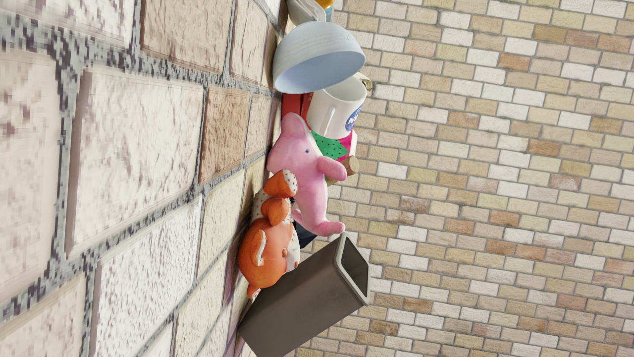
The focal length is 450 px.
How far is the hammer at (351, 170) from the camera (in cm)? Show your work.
Edge pixels: (293, 209), (358, 160)
Physical span across the line of sight ≈ 17.5 cm
Span in pixels = √((358 − 293)² + (209 − 160)²) = 81 px
Depth = focal length × physical span / span in pixels = 450 × 17.5 / 81 = 97.2 cm
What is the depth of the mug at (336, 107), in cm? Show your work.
Edge pixels: (353, 76), (326, 137)
Physical span across the line of sight ≈ 12.4 cm
Span in pixels = √((353 − 326)² + (137 − 76)²) = 67 px
Depth = focal length × physical span / span in pixels = 450 × 12.4 / 67 = 83.3 cm
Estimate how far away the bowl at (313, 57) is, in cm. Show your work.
Edge pixels: (273, 57), (365, 57)
Physical span across the line of sight ≈ 14.7 cm
Span in pixels = 365 − 273 = 92 px
Depth = focal length × physical span / span in pixels = 450 × 14.7 / 92 = 71.9 cm
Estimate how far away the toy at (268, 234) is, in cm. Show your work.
Edge pixels: (287, 169), (249, 298)
Physical span across the line of sight ≈ 20.6 cm
Span in pixels = √((287 − 249)² + (298 − 169)²) = 134 px
Depth = focal length × physical span / span in pixels = 450 × 20.6 / 134 = 69.2 cm
